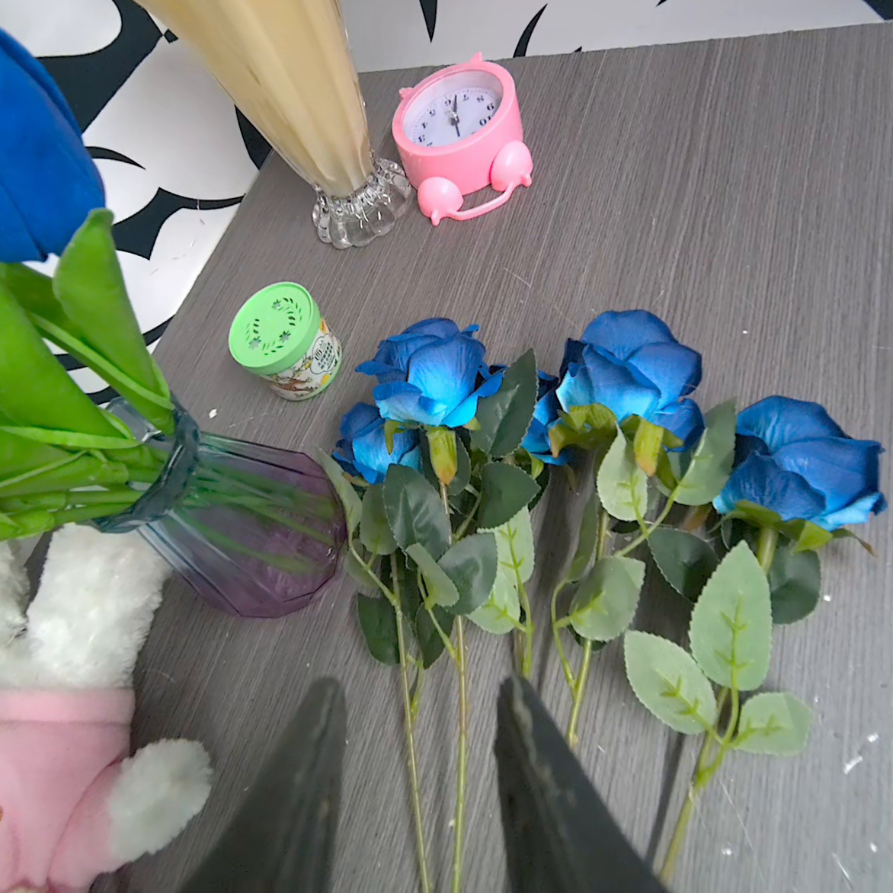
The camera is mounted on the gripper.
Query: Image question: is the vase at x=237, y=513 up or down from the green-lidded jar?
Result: down
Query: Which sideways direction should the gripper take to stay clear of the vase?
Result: right
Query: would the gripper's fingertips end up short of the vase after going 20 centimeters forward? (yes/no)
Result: no
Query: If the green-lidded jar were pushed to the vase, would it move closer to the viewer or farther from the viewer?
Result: closer
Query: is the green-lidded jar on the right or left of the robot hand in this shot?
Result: left
